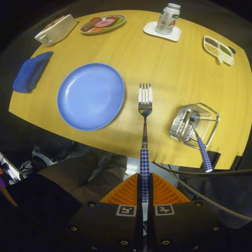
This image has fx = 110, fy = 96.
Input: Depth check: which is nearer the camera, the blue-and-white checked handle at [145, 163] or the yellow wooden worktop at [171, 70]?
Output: blue-and-white checked handle
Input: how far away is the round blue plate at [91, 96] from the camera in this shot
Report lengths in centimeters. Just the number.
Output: 31.2
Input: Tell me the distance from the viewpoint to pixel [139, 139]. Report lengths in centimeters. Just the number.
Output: 31.1
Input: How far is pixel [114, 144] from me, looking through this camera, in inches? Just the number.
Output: 12.7
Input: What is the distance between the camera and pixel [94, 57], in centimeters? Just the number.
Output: 30.4
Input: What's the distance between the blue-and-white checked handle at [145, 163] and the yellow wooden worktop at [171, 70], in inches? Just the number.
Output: 12.2
